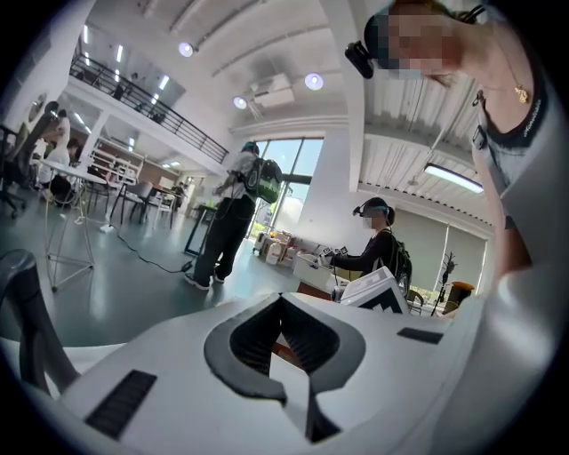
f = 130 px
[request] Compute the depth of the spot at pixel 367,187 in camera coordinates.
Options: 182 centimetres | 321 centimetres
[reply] 321 centimetres
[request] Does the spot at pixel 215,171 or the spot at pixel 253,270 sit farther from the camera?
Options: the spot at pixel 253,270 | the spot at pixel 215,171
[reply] the spot at pixel 215,171
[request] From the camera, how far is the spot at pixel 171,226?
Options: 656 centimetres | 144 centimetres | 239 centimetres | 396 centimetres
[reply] 239 centimetres
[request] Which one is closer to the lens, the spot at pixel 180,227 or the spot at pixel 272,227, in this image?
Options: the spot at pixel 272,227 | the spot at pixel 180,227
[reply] the spot at pixel 180,227
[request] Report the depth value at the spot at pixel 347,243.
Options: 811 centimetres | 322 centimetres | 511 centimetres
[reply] 322 centimetres
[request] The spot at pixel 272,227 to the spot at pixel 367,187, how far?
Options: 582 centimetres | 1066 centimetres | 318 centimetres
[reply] 318 centimetres
